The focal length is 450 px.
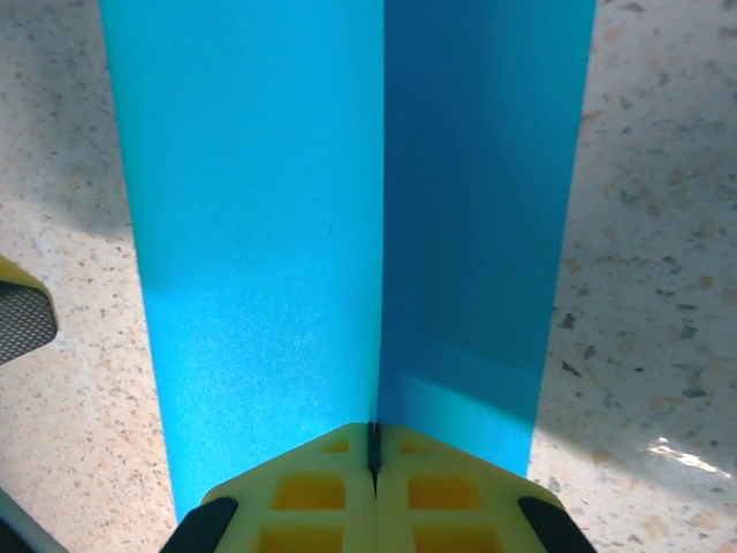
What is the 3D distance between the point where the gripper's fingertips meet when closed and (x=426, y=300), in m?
0.033

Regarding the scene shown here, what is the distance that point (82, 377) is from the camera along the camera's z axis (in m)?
0.211

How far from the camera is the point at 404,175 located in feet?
0.316

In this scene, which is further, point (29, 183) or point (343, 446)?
point (29, 183)

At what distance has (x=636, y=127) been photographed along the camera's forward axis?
0.247 feet

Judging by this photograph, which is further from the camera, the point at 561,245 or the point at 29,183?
the point at 29,183

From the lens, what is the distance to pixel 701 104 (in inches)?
2.77

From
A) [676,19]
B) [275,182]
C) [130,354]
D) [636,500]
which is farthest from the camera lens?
[130,354]

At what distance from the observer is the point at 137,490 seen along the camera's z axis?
0.689 feet

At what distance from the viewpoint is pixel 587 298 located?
0.086m

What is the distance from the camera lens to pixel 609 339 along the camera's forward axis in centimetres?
8.6

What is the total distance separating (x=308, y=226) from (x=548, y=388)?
0.220ft

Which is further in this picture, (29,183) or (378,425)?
(29,183)

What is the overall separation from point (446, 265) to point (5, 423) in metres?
0.329

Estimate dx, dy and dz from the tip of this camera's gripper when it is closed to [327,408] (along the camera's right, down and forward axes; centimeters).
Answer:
(-1.3, 0.1, 3.3)

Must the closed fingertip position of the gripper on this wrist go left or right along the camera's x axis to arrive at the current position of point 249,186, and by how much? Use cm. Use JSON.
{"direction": "left", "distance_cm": 3.4}

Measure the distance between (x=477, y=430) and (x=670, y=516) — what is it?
1.58 inches

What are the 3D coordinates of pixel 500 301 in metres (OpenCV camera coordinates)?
(0.027, 0.004, 0.094)

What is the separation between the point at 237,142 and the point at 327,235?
3.6 centimetres

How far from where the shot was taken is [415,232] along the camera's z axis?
0.322 ft

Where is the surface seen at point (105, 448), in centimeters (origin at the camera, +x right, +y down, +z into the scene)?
(-12.9, 8.2, 21.7)

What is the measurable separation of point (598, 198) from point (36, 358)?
10.66 inches

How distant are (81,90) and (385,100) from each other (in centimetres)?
12.3

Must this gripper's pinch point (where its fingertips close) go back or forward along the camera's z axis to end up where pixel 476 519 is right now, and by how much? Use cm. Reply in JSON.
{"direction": "back", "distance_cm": 3.5}

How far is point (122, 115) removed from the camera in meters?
0.142

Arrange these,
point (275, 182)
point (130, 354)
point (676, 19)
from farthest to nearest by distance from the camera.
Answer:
point (130, 354) → point (275, 182) → point (676, 19)

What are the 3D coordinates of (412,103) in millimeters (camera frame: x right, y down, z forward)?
(9, -36, 91)
